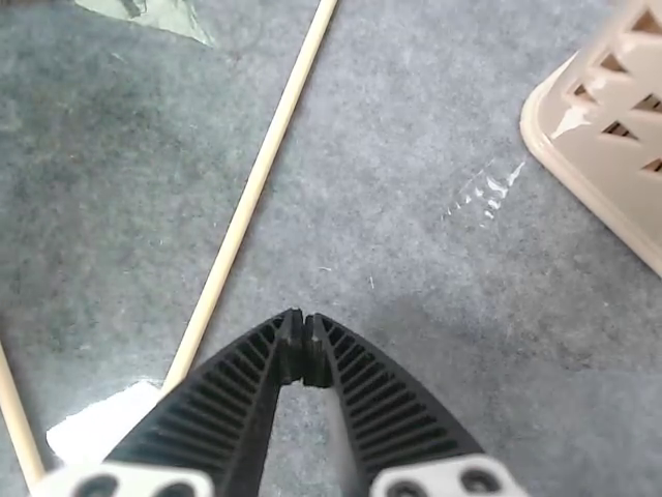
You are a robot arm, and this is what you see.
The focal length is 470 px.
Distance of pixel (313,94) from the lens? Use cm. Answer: approximately 17.9 centimeters
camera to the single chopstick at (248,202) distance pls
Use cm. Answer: approximately 16.9 centimeters
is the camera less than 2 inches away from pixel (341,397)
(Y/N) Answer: N
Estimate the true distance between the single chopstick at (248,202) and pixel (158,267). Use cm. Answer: approximately 4.0 centimeters
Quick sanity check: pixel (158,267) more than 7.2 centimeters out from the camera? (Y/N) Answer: Y
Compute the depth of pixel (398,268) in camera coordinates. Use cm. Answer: approximately 16.7 centimeters
